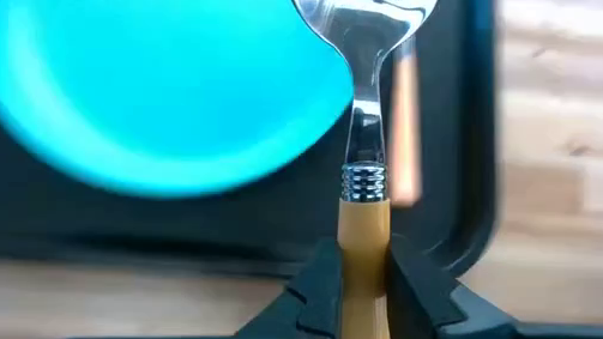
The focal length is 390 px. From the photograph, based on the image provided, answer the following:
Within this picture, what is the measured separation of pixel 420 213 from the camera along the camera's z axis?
280 millimetres

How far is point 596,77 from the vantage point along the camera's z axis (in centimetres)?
32.2

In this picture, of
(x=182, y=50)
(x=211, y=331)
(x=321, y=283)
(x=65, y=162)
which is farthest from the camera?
(x=182, y=50)

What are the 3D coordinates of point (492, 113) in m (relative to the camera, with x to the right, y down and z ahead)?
(0.140, -0.041, 0.280)

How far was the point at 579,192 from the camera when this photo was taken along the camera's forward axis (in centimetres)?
29.7

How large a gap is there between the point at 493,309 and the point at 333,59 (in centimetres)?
24.0

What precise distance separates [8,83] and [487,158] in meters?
0.315

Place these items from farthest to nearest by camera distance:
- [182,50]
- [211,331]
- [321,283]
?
[182,50] → [211,331] → [321,283]

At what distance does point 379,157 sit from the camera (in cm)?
9.9

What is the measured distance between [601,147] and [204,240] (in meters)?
0.324

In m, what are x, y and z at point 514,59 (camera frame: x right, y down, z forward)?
(0.178, -0.092, 0.318)

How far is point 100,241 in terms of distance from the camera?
254 mm

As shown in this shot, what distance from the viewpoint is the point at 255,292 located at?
260mm

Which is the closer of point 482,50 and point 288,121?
point 288,121

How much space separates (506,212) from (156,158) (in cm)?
25.7

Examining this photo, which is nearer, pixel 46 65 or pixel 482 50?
pixel 46 65

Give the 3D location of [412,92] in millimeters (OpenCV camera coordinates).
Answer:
(84, -57, 289)

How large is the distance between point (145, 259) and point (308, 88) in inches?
6.15

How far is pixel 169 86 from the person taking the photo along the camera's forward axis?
278 mm

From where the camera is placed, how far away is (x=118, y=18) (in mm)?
286

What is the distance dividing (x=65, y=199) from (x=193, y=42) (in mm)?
138

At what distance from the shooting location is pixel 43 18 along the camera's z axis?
0.276 m

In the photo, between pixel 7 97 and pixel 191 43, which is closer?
pixel 7 97
